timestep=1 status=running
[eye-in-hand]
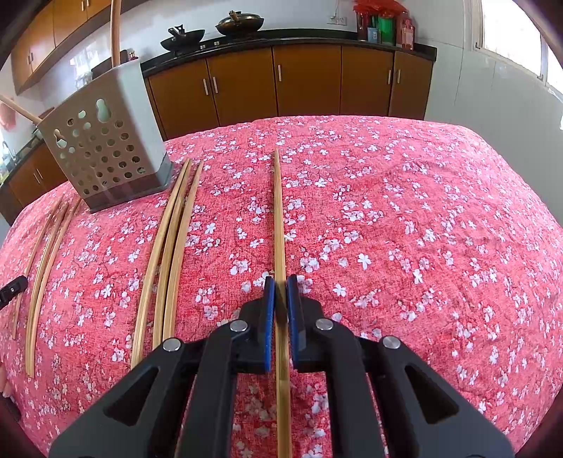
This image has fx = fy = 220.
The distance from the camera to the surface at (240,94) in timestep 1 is 112.1cm.
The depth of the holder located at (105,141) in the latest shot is 14.8cm.
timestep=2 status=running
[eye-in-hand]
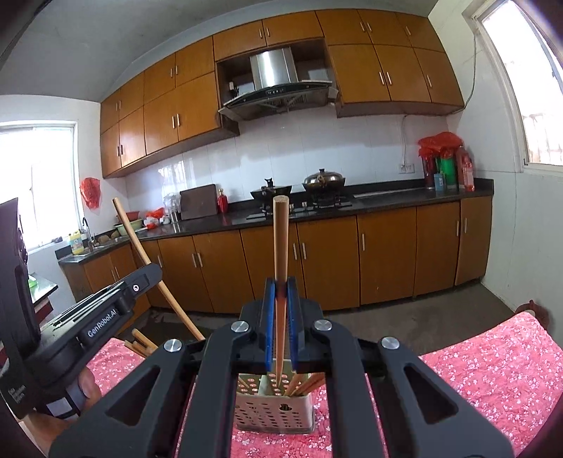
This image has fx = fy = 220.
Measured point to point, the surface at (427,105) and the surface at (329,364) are 194.6cm apart.
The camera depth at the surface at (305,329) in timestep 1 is 7.6cm.
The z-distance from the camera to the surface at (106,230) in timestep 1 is 17.3cm.
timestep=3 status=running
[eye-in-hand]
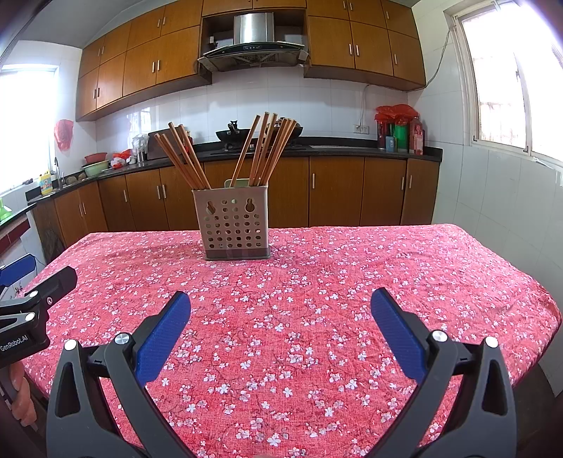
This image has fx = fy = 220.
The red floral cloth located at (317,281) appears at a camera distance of 34.6cm.
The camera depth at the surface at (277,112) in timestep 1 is 124.7cm.
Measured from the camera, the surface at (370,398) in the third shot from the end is 4.1cm away.
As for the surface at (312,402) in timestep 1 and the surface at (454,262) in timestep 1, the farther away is the surface at (454,262) in timestep 1.
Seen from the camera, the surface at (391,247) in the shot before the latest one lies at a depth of 129.5cm.
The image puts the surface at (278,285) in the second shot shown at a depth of 11.2cm.
